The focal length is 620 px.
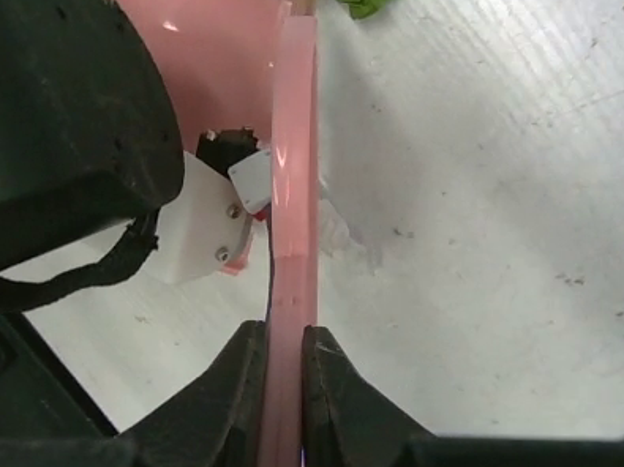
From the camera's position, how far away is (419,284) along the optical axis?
0.998 feet

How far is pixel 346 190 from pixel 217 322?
0.104 metres

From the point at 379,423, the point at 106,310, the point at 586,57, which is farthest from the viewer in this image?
the point at 106,310

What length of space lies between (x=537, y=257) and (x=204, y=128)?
6.64 inches

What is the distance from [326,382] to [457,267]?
0.684 feet

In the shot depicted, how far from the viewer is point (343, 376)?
10.5 centimetres

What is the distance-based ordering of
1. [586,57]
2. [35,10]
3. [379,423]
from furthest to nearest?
1. [586,57]
2. [35,10]
3. [379,423]

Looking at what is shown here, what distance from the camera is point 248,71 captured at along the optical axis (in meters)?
0.297

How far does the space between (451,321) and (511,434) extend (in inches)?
2.64

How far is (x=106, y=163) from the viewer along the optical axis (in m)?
0.114

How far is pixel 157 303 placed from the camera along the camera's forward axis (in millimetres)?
345

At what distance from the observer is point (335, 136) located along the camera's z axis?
297mm

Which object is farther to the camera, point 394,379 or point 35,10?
point 394,379

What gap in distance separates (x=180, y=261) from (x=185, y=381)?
0.472ft

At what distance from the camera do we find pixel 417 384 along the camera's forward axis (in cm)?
31.7

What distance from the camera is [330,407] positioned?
90 mm

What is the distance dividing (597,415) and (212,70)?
0.248 meters

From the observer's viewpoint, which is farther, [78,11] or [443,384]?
[443,384]

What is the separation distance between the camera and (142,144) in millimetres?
131

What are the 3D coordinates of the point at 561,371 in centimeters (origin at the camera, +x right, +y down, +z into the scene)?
(11.9, 6.6, 29.7)

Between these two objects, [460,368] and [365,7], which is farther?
[460,368]

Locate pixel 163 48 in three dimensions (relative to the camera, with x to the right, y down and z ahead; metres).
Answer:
(-0.071, -0.089, 0.300)

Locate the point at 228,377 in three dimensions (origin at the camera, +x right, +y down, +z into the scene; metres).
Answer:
(-0.014, 0.024, 0.102)
